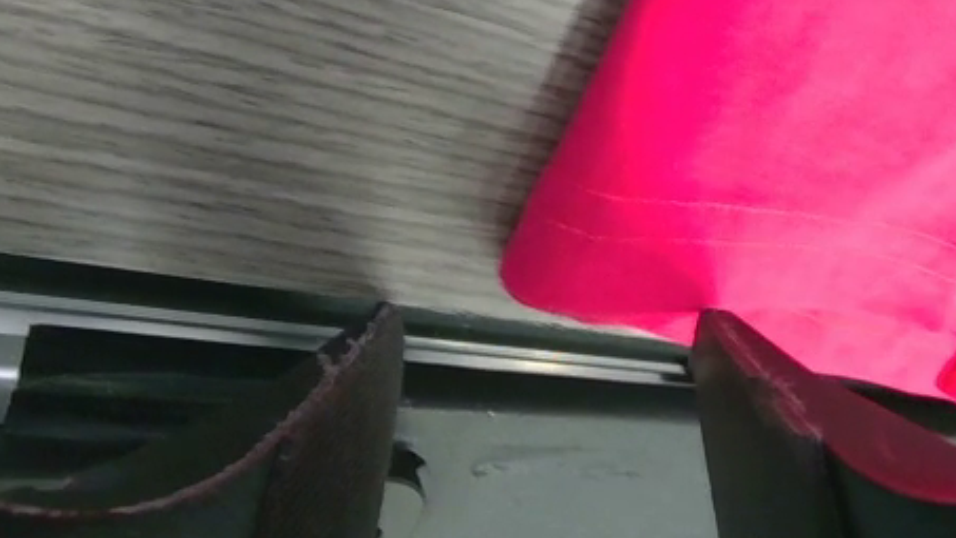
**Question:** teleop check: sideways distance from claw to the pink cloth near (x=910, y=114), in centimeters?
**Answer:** 6.9 cm right.

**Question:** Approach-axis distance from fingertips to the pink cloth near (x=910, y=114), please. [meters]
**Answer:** 0.035 m.

